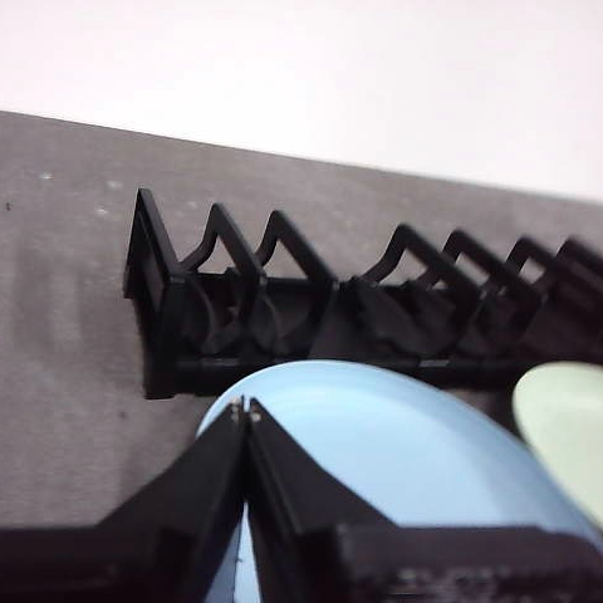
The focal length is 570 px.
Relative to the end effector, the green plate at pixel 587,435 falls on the right.
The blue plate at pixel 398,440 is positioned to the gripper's right.
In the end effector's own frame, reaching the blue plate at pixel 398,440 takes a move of 9.2 cm right, 12.4 cm down and 17.5 cm forward.
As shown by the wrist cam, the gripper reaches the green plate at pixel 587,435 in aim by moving down.
